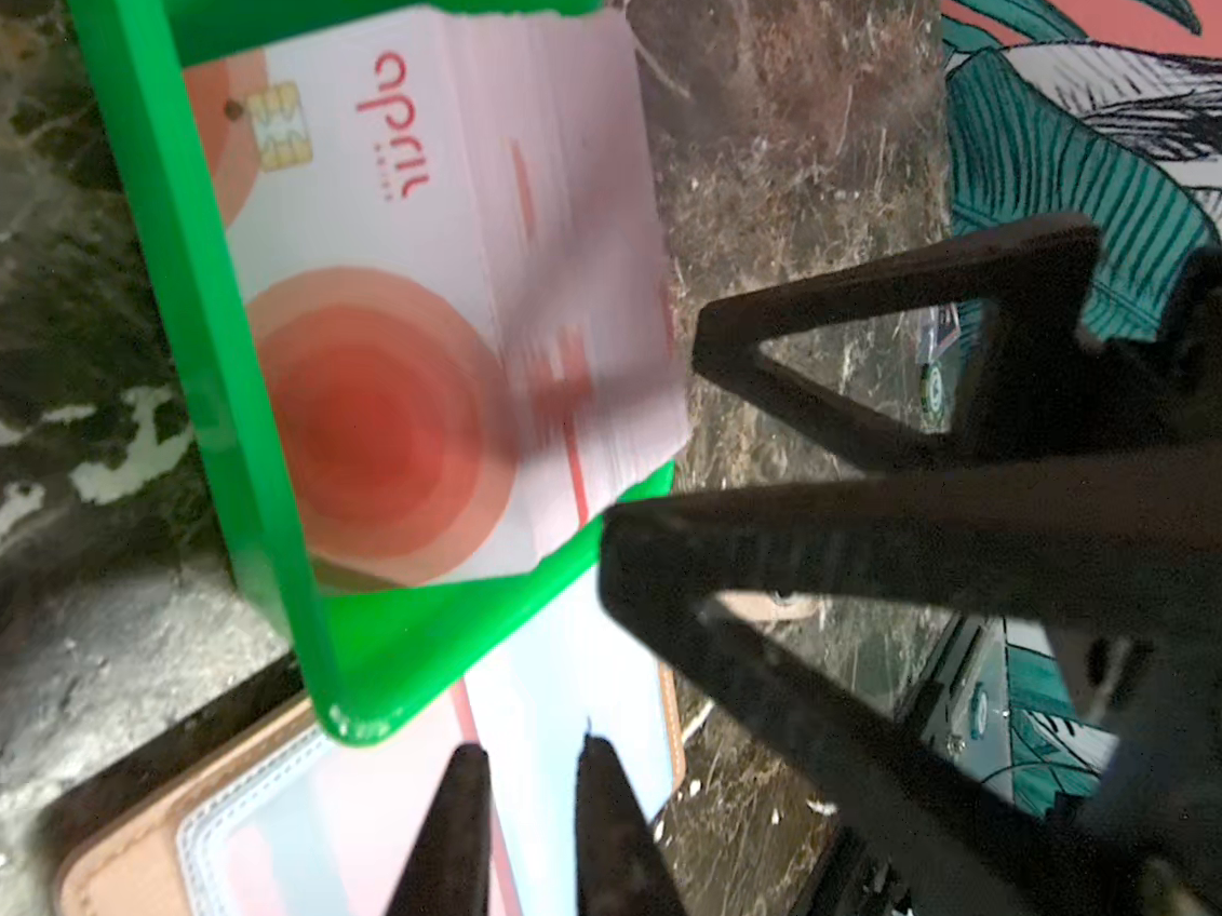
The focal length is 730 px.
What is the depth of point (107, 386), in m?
0.117
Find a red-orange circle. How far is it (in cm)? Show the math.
Pixel: (386, 378)
Opposite edges: (356, 268), (436, 577)
Apparent span = √((436 - 356)² + (577 - 268)²) = 319 px
Physical span ≈ 5.0 cm
Distance from the camera = focal length × physical span / apparent span = 730 × 5.0 / 319 = 11.4 cm
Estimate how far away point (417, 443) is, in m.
0.117
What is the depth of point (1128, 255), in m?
0.497
